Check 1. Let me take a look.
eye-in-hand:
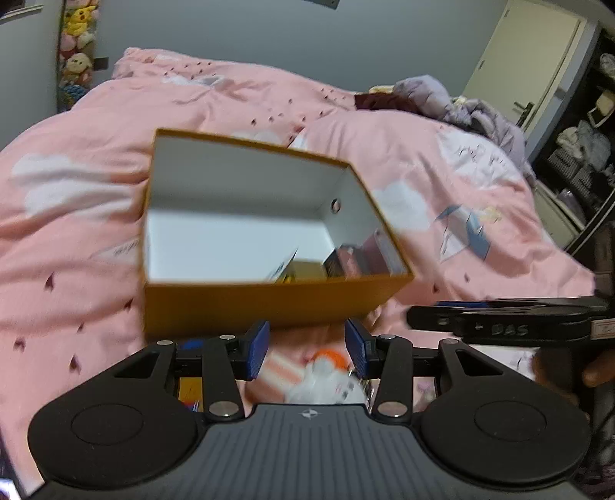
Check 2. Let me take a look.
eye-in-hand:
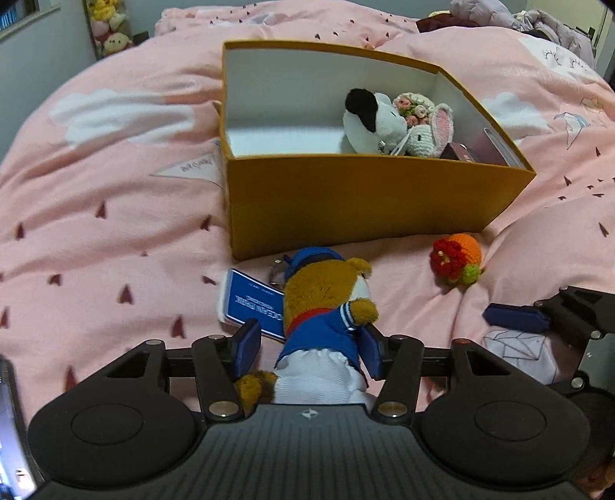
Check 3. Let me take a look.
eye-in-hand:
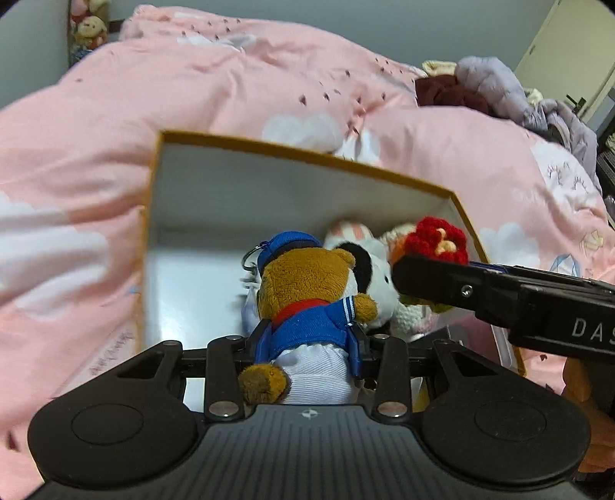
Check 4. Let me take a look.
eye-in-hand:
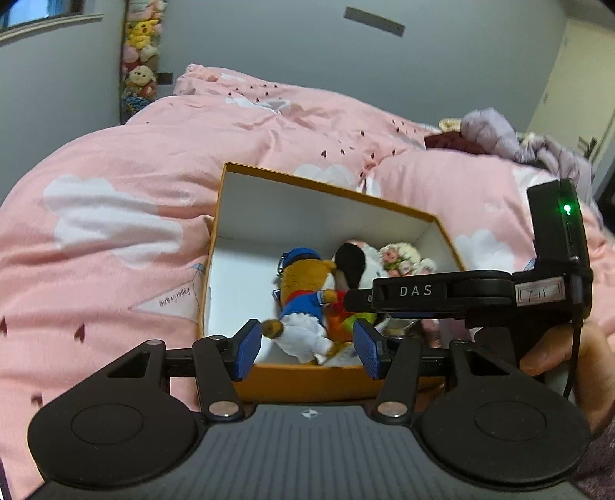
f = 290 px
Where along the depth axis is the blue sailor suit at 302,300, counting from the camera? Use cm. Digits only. 27.7
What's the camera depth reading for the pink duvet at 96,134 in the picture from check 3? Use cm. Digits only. 17.0
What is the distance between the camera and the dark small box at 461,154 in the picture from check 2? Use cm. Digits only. 24.9
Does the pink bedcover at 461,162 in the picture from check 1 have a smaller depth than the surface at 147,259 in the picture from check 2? No.
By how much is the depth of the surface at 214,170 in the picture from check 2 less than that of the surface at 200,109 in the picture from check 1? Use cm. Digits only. 16.9
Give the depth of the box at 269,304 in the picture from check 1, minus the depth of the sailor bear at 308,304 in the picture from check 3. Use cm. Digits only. 13.0
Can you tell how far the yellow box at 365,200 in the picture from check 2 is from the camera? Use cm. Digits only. 22.1
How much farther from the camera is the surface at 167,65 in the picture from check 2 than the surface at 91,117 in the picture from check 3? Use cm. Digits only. 9.7
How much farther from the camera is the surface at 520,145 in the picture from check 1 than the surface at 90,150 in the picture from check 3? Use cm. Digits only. 49.4
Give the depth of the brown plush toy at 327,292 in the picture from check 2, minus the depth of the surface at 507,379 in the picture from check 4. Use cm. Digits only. 7.8
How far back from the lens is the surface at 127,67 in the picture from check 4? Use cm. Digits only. 130.1
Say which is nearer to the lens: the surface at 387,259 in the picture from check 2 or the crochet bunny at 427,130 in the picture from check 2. surface at 387,259 in the picture from check 2
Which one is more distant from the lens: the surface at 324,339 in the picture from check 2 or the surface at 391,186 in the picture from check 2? surface at 391,186 in the picture from check 2
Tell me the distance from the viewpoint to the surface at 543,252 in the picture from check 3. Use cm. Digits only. 27.6
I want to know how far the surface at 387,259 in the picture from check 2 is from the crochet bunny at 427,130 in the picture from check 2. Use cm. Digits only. 17.9
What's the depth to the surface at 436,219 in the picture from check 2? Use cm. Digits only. 27.8
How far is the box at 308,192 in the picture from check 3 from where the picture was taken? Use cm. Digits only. 25.3
